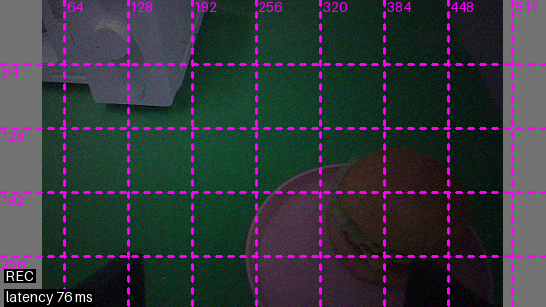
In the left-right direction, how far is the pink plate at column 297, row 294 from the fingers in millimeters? 19 mm to the right.
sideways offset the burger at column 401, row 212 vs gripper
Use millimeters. 95 mm to the right.
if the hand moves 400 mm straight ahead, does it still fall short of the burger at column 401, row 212 No.
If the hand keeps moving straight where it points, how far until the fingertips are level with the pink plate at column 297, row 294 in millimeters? Approx. 209 mm.
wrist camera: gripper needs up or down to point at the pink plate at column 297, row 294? Down.
